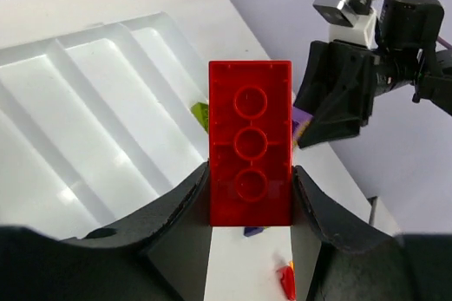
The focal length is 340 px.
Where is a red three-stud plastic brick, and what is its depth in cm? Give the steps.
Location: (251, 99)
Edge pixels: (250, 62), (250, 225)
Size in pixels = 225 - 62 = 163 px
Actual size ~ 6.1 cm
Distance from the camera = focal length * actual size / size in pixels = 340 * 6.1 / 163 = 12.7 cm
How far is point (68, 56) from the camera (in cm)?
38.8
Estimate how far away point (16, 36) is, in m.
0.380
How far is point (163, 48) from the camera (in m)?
0.553
